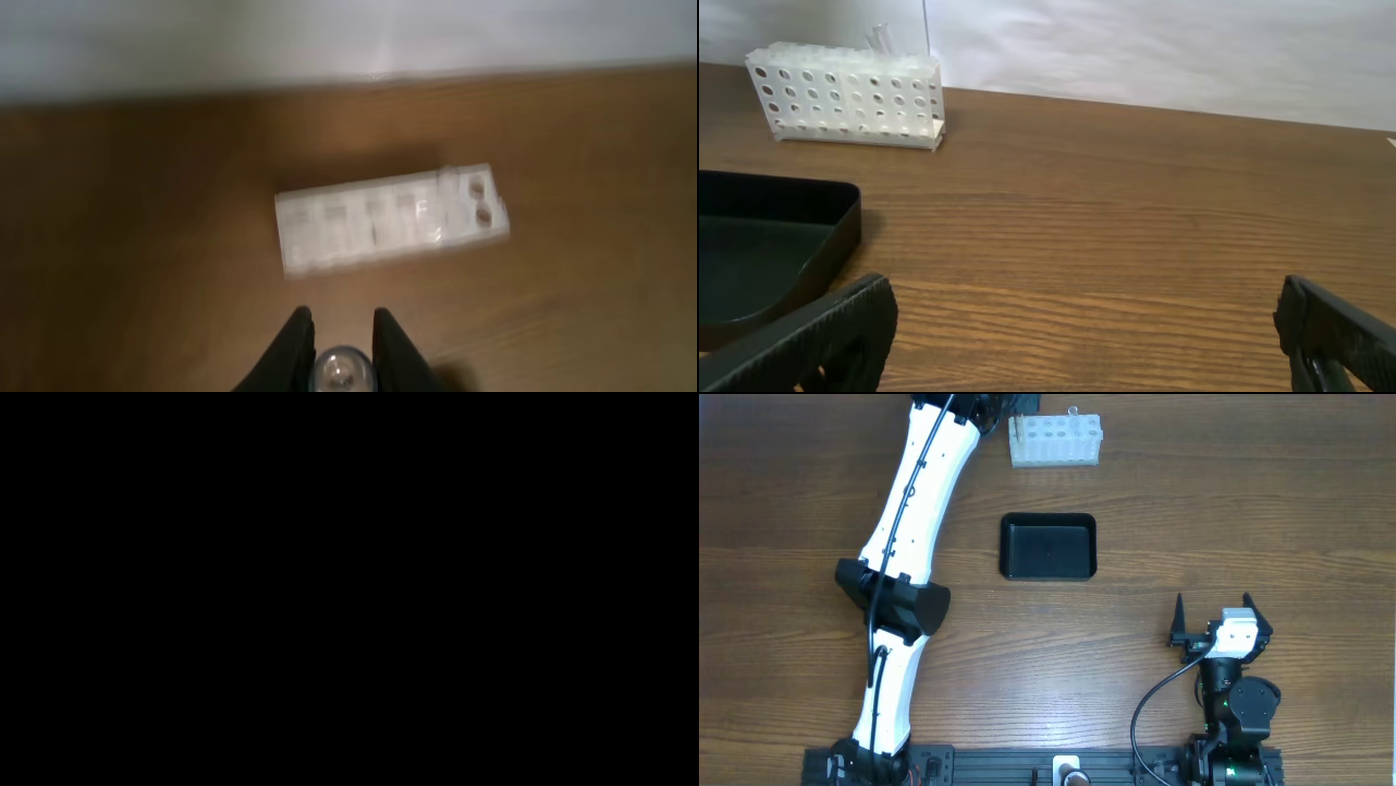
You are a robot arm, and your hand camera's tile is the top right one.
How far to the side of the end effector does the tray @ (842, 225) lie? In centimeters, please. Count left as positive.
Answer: 18.1
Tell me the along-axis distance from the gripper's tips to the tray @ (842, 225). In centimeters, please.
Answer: 16.2
